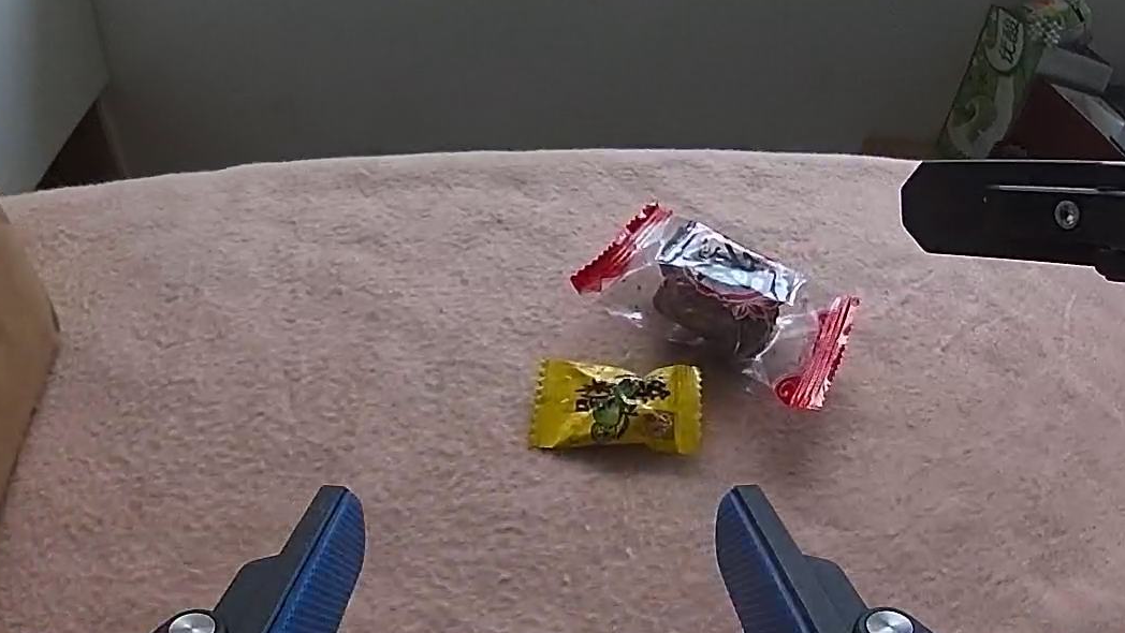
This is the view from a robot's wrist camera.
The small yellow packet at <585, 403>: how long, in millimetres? 48
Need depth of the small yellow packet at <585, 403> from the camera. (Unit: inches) 7.5
